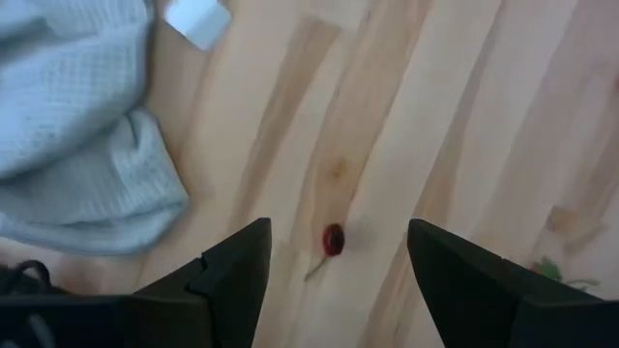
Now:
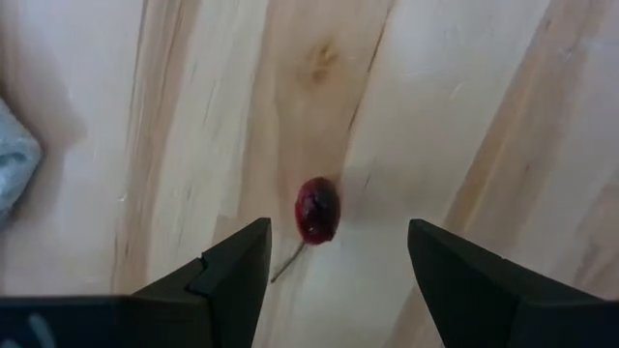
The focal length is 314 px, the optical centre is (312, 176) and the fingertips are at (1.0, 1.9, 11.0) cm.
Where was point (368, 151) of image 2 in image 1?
[360, 211]
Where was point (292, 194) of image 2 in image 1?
[319, 231]
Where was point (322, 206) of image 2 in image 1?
[337, 236]
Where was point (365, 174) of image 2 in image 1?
[358, 223]
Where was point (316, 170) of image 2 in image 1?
[333, 220]
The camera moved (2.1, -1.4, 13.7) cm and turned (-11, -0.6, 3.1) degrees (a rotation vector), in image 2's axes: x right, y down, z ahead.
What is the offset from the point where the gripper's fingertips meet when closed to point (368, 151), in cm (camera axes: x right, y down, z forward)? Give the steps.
Same point in image 1: (360, 211)
Lens distortion: small
Corrected for the turn = (360, 211) rotated by (11, 0.6, -3.1) degrees = (363, 148)
Parallax in x = 363 - 368 = -5 px, too small to triangulate
Depth by eye ≈ 13.4 cm
Right of the camera = (x - centre x) · depth / focal length = (368 - 312) · 13.4 / 314 = 2.4 cm
Down from the camera = (y - centre y) · depth / focal length = (151 - 176) · 13.4 / 314 = -1.1 cm
Offset = (right, down, depth) - fingertips = (2.4, -1.1, 13.4) - (1.0, 1.9, 11.0) = (1.4, -3.0, 2.4) cm
If I closed now, would that point be between the fingertips? no
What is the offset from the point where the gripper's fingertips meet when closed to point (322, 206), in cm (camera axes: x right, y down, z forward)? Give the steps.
Same point in image 1: (337, 236)
Lens distortion: small
Corrected for the turn = (337, 236) rotated by (11, 0.6, -3.1) degrees = (341, 174)
Parallax in y = 174 - 206 = -32 px
Pixels from centre = 174 - 176 = -2 px
Depth = (focal length · move down - pixels from centre · move ahead) / parallax = (314 · (-1.4) - (-2) · 13.7) / (-32) = (-439.6 - (-27.4)) / (-32) = -412.2 / (-32) = 12.9 cm
Right of the camera = (x - centre x) · depth / focal length = (322 - 312) · 12.9 / 314 = 0.4 cm
Down from the camera = (y - centre y) · depth / focal length = (206 - 176) · 12.9 / 314 = 1.2 cm
Offset = (right, down, depth) - fingertips = (0.4, 1.2, 12.9) - (1.0, 1.9, 11.0) = (-0.6, -0.7, 1.9) cm
If I closed now, would that point be between the fingertips? no
